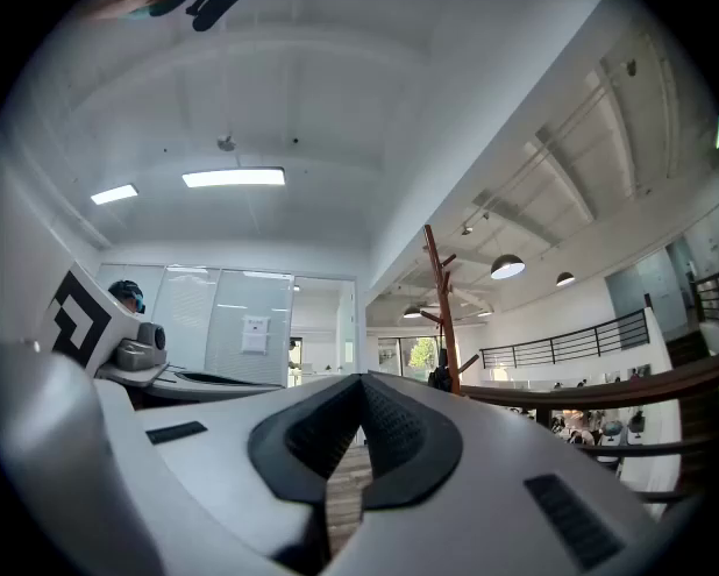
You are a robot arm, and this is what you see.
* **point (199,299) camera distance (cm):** 212
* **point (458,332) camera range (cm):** 627
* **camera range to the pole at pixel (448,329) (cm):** 56
